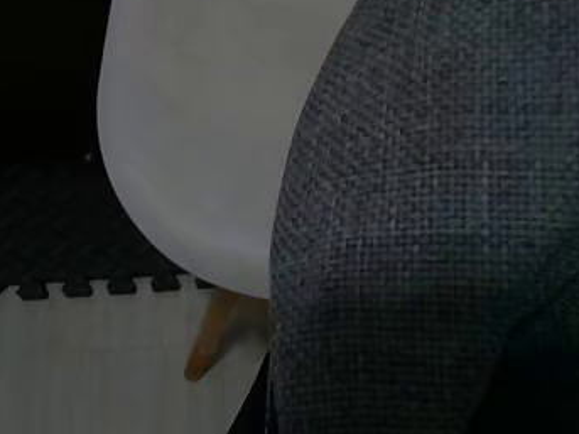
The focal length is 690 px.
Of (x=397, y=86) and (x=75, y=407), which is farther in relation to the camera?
(x=75, y=407)

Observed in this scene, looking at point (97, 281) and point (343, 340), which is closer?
point (343, 340)

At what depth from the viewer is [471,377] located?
2.49 inches

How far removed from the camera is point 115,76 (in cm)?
47.5

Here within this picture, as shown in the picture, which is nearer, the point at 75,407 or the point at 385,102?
the point at 385,102

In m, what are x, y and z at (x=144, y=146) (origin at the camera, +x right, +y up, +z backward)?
(-0.094, 0.045, -0.446)

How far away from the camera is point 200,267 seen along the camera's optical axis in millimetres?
411

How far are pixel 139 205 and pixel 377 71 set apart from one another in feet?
1.204

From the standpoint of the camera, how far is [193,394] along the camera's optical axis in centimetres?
79.3

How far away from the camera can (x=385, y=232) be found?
63 millimetres

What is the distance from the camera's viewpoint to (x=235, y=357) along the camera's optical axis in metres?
0.817

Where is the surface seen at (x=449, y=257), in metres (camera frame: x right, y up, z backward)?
(0.014, -0.004, -0.062)

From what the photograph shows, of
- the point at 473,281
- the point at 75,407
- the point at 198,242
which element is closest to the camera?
the point at 473,281

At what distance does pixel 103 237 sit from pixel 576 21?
2.758 feet

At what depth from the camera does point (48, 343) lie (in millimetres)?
817

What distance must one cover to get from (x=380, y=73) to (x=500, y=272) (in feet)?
0.076

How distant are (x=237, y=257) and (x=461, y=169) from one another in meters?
0.353

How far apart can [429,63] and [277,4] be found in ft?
1.554

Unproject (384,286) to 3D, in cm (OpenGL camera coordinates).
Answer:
(0.9, -0.6, -6.2)

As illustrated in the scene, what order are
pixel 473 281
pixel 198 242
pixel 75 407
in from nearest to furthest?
pixel 473 281 < pixel 198 242 < pixel 75 407

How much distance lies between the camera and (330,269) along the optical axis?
2.52 inches

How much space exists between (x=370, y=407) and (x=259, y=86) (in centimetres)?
43.5

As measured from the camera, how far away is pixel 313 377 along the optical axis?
6.3 centimetres
